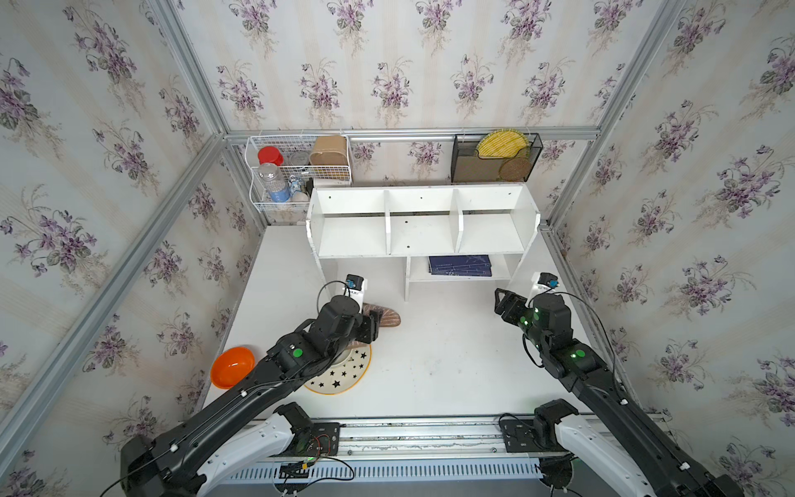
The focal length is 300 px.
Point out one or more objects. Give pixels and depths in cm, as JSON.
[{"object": "black mesh basket", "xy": [468, 167], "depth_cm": 97.4}, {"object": "round brown coaster", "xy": [515, 169], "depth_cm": 98.9}]
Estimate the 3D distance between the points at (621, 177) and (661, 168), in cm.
13.5
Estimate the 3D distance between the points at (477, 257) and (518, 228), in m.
0.144
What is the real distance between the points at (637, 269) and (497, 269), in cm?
39.9
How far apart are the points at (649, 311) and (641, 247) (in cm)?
18.1
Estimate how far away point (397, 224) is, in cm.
88.1
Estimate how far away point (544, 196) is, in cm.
119.2
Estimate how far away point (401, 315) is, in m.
0.965
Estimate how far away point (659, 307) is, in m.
0.810
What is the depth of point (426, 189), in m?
0.814
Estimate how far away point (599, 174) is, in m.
1.023
